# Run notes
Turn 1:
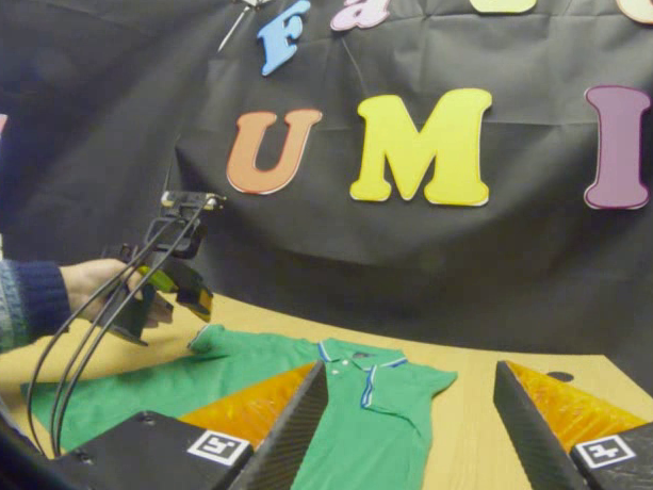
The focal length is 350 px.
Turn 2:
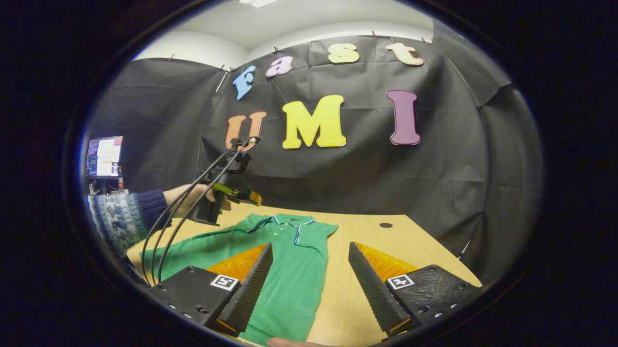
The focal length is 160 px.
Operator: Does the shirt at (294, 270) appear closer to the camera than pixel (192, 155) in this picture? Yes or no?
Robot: Yes.
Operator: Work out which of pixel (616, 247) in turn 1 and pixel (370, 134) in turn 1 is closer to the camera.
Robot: It's pixel (616, 247) in turn 1.
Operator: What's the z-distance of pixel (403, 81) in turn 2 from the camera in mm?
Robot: 527 mm or so.
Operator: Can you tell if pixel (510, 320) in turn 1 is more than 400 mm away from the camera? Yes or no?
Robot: Yes.
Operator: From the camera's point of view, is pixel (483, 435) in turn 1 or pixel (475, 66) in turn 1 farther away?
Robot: Pixel (475, 66) in turn 1.
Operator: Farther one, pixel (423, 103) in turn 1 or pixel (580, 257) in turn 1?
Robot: Looks like pixel (423, 103) in turn 1.
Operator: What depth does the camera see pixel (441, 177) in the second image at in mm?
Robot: Close to 519 mm.
